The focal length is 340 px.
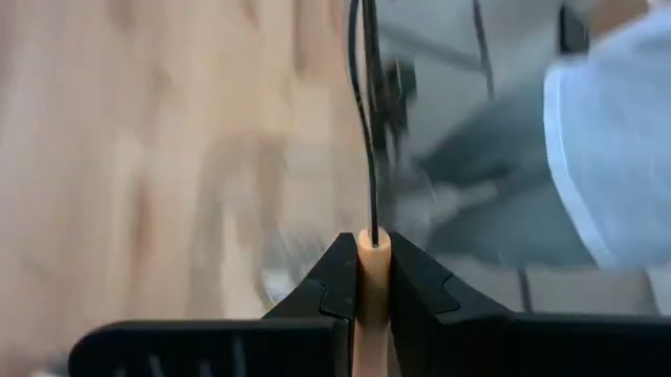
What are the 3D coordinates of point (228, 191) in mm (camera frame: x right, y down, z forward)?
(-94, 0, 292)

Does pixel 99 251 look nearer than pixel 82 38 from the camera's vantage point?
Yes

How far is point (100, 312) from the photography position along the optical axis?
228 millimetres

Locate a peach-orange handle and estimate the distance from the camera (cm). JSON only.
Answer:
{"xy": [372, 305], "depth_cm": 8.8}

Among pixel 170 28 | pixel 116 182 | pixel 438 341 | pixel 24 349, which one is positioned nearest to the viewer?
pixel 438 341

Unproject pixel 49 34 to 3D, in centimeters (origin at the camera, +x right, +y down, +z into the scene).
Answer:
(-21.6, -11.8, 25.2)

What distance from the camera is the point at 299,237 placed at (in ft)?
1.030

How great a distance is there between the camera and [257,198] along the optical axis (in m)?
0.303

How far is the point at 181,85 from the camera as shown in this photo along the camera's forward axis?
0.293 meters

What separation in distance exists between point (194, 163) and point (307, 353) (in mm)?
276

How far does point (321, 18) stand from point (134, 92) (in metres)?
0.222

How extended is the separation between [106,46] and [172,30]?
0.056 meters

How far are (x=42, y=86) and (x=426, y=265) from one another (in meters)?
0.300

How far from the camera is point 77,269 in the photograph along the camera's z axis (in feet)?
0.746

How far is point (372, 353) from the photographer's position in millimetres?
92

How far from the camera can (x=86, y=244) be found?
23.3cm

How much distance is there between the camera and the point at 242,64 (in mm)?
327

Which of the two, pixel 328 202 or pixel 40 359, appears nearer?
pixel 40 359
